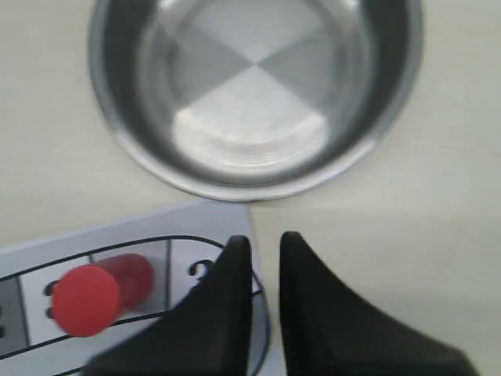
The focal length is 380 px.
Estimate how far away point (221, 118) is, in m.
0.249
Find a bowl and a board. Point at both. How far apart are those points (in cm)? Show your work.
Bowl: at (109, 118), depth ≈ 20.3 cm
Board: at (47, 244), depth ≈ 24.2 cm
Difference across the image ≈ 8.9 cm
Depth difference = 24.2 - 20.3 = 3.9 cm
Total distance = √(difference across the image² + depth difference²) = √(8.9² + 3.9²) = 9.7 cm
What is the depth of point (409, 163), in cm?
24.6
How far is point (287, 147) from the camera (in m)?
0.245
